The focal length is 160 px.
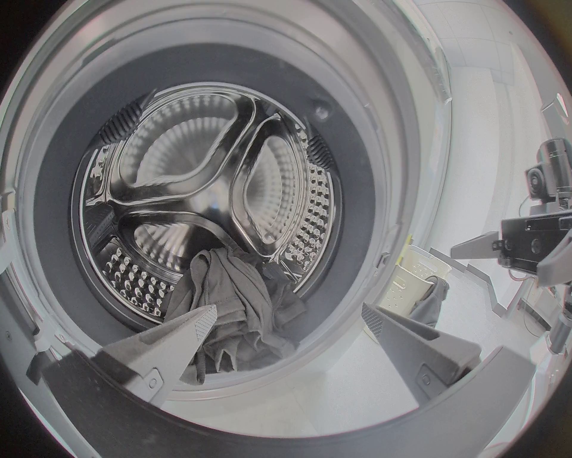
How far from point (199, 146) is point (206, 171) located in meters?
0.060

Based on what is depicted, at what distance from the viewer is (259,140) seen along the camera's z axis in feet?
1.094

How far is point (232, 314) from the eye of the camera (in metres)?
0.164

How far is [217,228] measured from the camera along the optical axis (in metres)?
0.348

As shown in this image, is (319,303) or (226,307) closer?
(226,307)

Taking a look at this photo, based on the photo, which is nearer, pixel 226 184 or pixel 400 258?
pixel 400 258

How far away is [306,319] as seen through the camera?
0.660 ft

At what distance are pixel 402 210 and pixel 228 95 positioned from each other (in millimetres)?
394

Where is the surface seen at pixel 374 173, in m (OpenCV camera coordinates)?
(0.072, -0.045, 0.111)

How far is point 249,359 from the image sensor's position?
0.166m

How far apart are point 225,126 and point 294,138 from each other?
0.167 m

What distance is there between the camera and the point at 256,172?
0.361 meters

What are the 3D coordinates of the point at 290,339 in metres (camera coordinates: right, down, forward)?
(0.007, 0.155, 0.189)

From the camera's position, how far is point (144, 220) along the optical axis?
280mm

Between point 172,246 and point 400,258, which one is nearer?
point 400,258

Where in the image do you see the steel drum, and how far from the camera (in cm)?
(196, 179), 28.4 cm

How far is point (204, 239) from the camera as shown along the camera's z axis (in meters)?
0.357

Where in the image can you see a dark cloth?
(432,301)

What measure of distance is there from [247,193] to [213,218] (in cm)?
9.8
